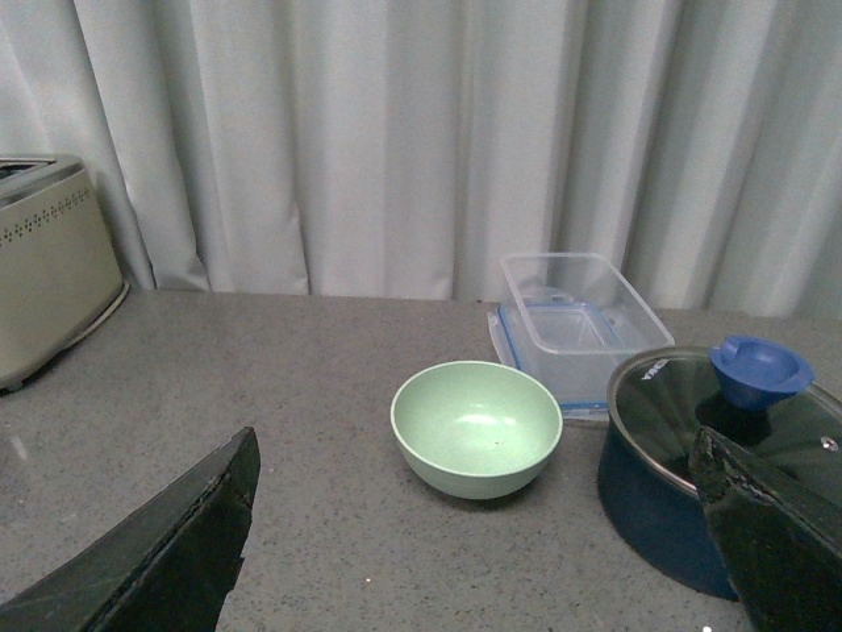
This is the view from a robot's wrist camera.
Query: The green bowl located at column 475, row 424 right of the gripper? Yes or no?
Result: yes
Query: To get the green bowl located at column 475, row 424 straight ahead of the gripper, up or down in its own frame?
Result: down
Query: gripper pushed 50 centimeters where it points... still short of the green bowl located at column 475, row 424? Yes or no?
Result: no
